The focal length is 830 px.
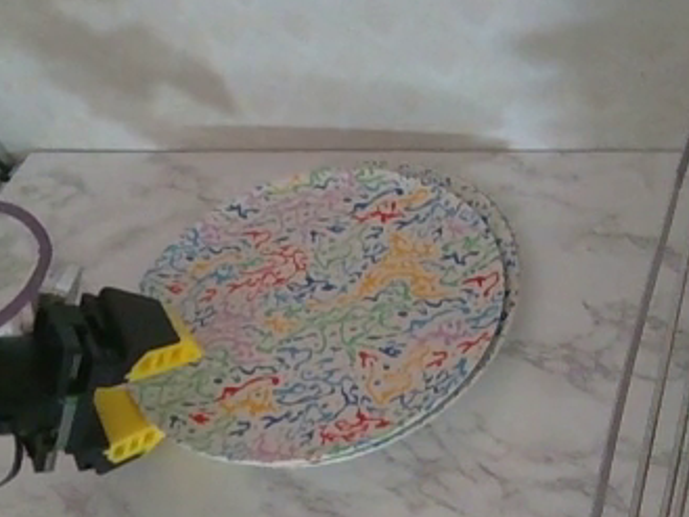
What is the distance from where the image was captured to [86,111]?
0.766m

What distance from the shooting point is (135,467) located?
52.6cm

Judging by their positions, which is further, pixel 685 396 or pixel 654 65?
pixel 654 65

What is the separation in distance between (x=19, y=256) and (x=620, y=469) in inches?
21.26

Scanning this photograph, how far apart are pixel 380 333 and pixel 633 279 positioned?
5.91 inches

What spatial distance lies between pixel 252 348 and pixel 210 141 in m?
0.257

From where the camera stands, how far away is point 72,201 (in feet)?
2.496

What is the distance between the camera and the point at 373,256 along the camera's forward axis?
56.6cm

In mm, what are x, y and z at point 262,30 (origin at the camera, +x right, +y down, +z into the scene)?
(-61, -165, 607)

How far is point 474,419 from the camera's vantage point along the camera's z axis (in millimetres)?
479

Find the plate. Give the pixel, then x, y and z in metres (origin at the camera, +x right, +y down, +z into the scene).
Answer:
(338, 312), at (-0.005, 0.036, 0.542)

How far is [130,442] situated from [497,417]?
214 mm

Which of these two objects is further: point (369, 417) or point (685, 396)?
point (369, 417)

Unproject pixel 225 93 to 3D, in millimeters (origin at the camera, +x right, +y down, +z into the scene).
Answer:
(-98, -134, 675)

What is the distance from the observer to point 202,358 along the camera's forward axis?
0.545m

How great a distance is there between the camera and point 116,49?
26.82 inches

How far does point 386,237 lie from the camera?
0.574 metres

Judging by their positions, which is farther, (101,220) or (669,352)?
(101,220)
